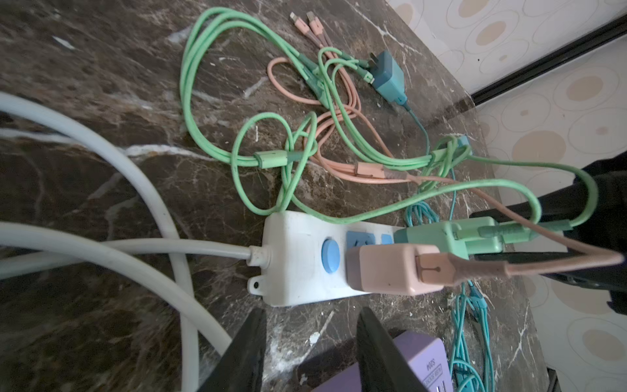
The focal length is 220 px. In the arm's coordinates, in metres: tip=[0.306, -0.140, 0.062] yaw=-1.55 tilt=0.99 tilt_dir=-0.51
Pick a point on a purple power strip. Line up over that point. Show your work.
Purple power strip: pixel (421, 349)
Spot straight below the gripper: (253, 309)
Gap right in the image ≈ 0.139 m
Gap up in the image ≈ -0.035 m
Image right, in the arm's axes = (cos(yaw), sin(yaw)) = (cos(-1.55), sin(-1.55)) = (0.021, -1.000)
Image up, in the arm's axes = (-sin(yaw), cos(yaw)) = (1.000, 0.021)
Move = gap right × image right + gap up × image up = 0.139 × (0.021, -1.000) + (-0.035) × (1.000, 0.021) = (-0.032, -0.140) m
Goal = tip + move = (0.306, -0.140) + (-0.032, -0.140) = (0.274, -0.280) m
Length of the move = √((-0.032)² + (-0.140)²) = 0.144 m
Lined up already (within 0.02 m)? 0.144 ≥ 0.02, so no
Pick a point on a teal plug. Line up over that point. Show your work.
Teal plug: pixel (388, 83)
Spot straight below the gripper: (253, 309)
Gap right in the image ≈ 0.152 m
Gap up in the image ≈ 0.238 m
Image right, in the arm's axes = (cos(yaw), sin(yaw)) = (cos(-1.55), sin(-1.55)) = (0.021, -1.000)
Image up, in the arm's axes = (-sin(yaw), cos(yaw)) = (1.000, 0.021)
Move = gap right × image right + gap up × image up = 0.152 × (0.021, -1.000) + 0.238 × (1.000, 0.021) = (0.241, -0.147) m
Goal = tip + move = (0.306, -0.140) + (0.241, -0.147) = (0.547, -0.287) m
Length of the move = √(0.241² + (-0.147)²) = 0.282 m
Lined up already (within 0.02 m)? 0.282 ≥ 0.02, so no
